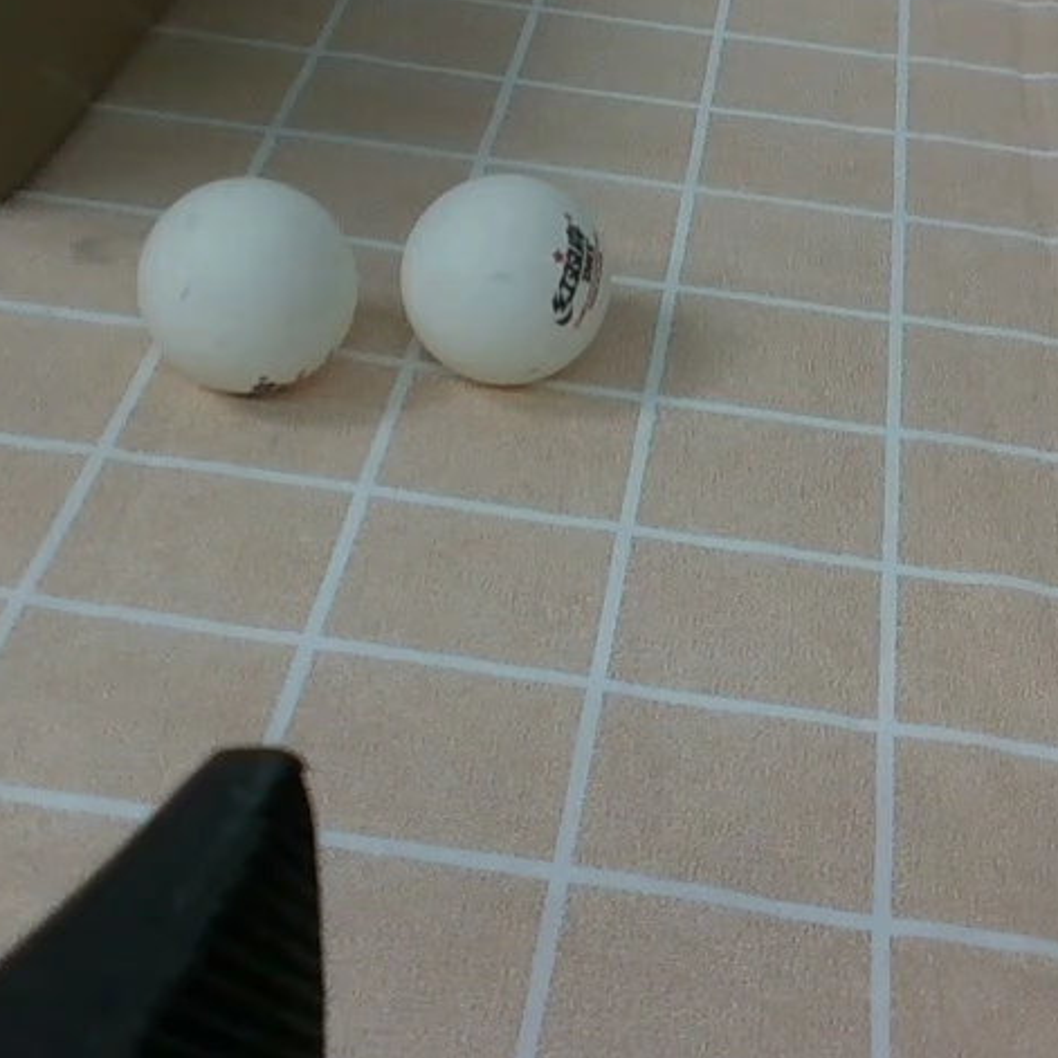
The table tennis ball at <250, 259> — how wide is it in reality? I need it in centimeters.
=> 3.9
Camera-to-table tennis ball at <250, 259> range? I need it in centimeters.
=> 36.3
